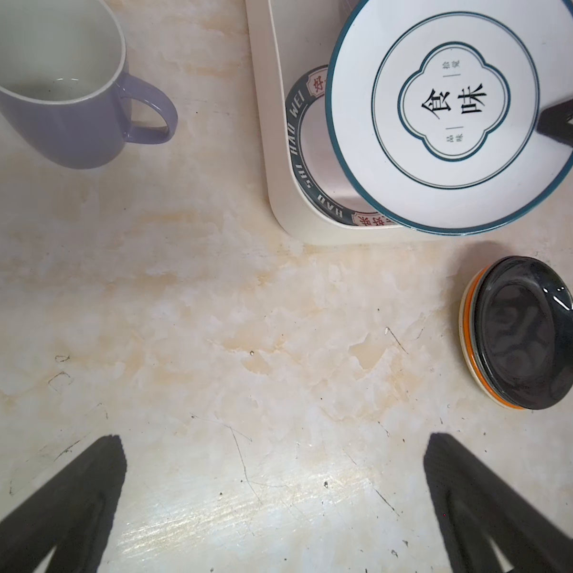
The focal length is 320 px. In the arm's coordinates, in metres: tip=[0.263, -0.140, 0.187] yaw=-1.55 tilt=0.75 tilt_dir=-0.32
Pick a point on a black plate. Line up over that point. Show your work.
Black plate: at (526, 327)
Where the gripper would land: (201, 395)
Gap right in the image ≈ 0.353 m
Gap up in the image ≈ 0.057 m
Image right, in the arm's axes = (cos(yaw), sin(yaw)) = (cos(-1.55), sin(-1.55)) = (0.021, -1.000)
Image up, in the arm's axes = (-sin(yaw), cos(yaw)) = (1.000, 0.021)
Move = gap right * image right + gap up * image up = 0.353 * (0.021, -1.000) + 0.057 * (1.000, 0.021) = (0.064, -0.352) m
Target = tip + move = (0.263, -0.140) + (0.064, -0.352) = (0.327, -0.492) m
Length of the move = sqrt(0.064^2 + (-0.352)^2) = 0.358 m
Lined up before the move (within 0.02 m)? 0.358 >= 0.02, so no
